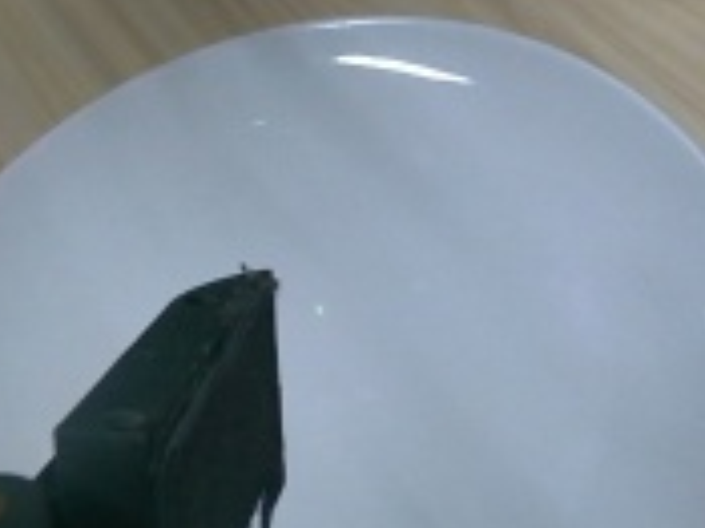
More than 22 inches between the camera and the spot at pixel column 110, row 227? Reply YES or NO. NO.
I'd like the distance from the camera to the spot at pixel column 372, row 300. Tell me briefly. That's 8.5 inches.
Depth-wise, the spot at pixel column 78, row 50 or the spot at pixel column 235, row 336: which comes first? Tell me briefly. The closer one is the spot at pixel column 235, row 336.
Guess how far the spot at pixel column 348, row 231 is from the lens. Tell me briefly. 9.0 inches, roughly.
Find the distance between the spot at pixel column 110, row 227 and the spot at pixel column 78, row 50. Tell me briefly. That's roughly 3.6 inches.
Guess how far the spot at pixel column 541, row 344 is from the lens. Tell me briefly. About 7.7 inches.
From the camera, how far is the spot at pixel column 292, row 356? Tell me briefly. It's roughly 8.3 inches from the lens.
